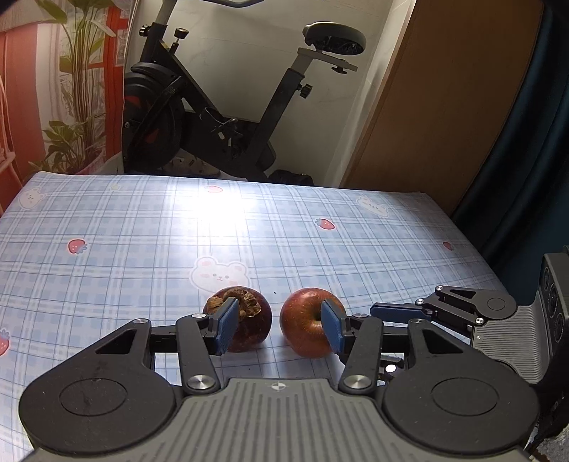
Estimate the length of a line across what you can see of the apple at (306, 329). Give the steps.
Real span ≈ 6.2 cm
Edge pixels: (298, 354), (320, 288)
Span in the image = √((320 - 298)² + (354 - 288)²) = 70 px
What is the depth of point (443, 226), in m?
0.498
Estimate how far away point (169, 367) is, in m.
0.199
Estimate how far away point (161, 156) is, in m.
1.047
